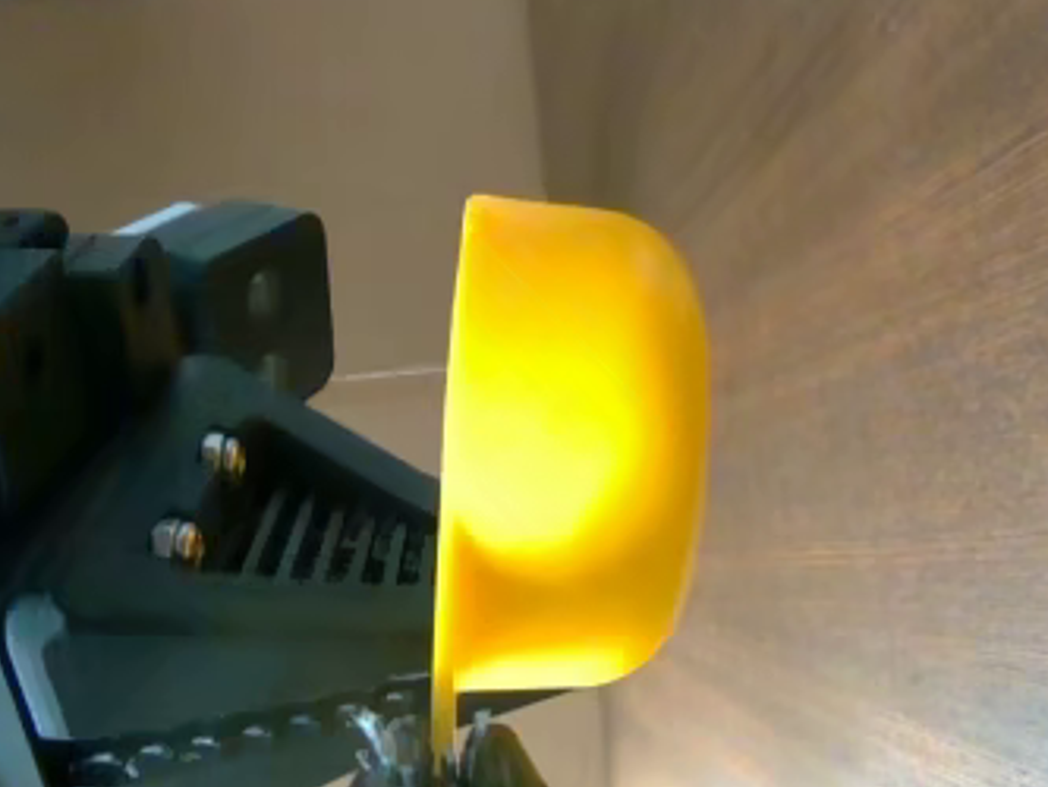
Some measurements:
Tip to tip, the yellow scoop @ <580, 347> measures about 0.051 metres.
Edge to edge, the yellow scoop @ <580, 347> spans 0.027 metres.
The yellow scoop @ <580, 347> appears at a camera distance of 0.102 metres.
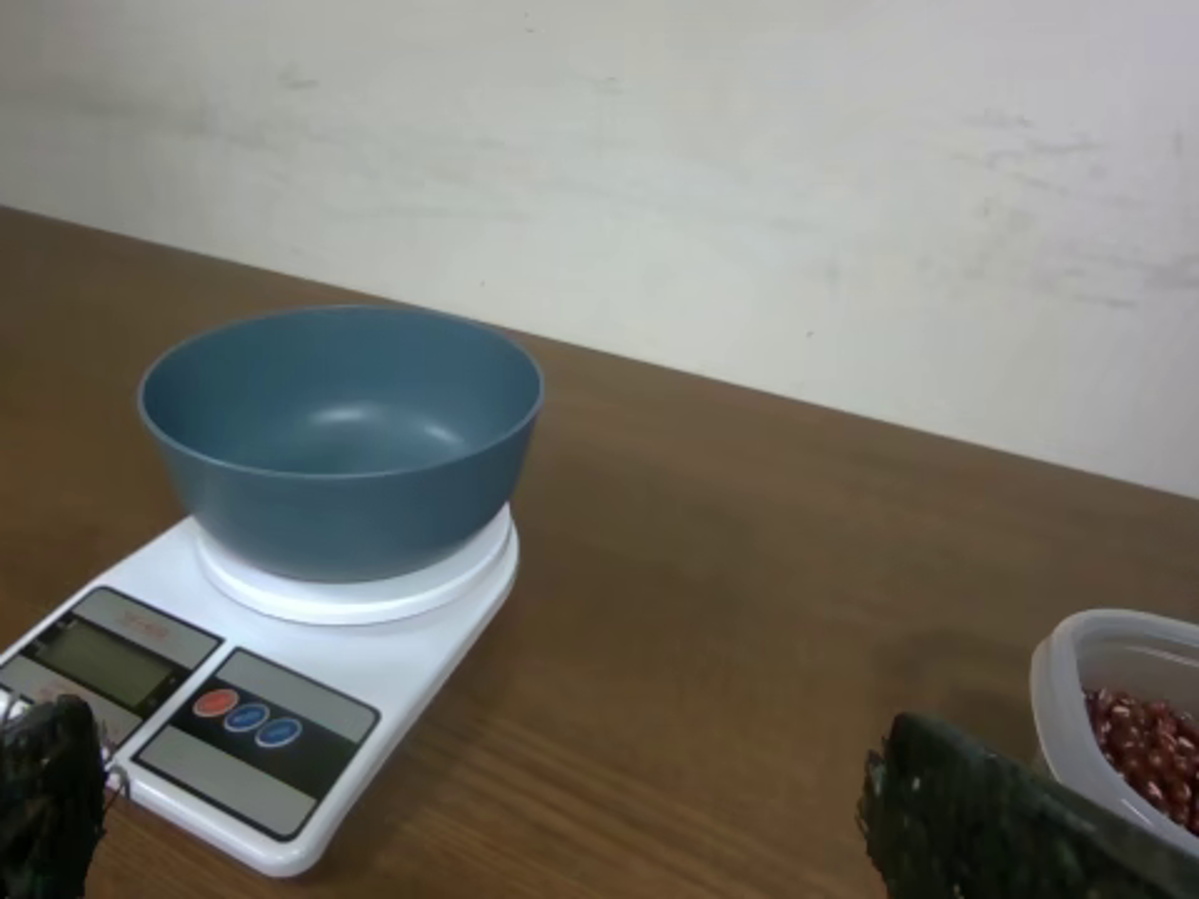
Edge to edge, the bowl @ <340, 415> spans 0.135 metres.
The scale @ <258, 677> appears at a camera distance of 0.304 metres.
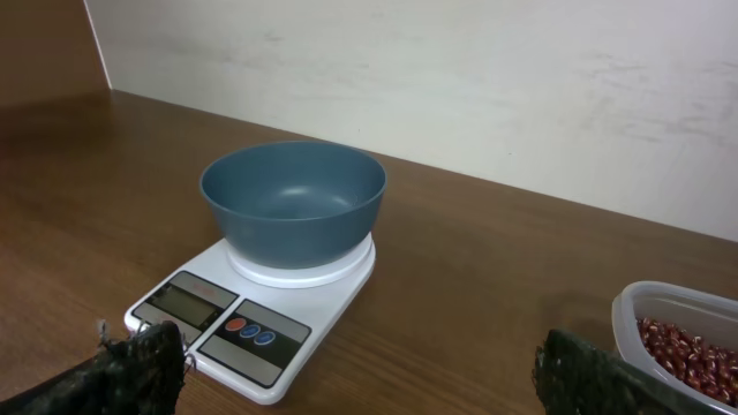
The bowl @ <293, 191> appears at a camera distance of 0.424 metres.
